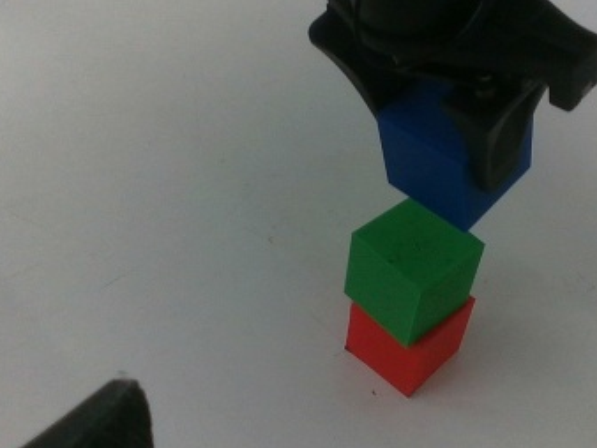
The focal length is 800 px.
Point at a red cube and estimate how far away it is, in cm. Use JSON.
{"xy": [403, 364], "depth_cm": 43.7}
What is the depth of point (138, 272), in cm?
49.4
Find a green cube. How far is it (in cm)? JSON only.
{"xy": [415, 256], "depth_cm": 39.3}
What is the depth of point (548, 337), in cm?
50.0
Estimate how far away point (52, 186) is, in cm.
53.4
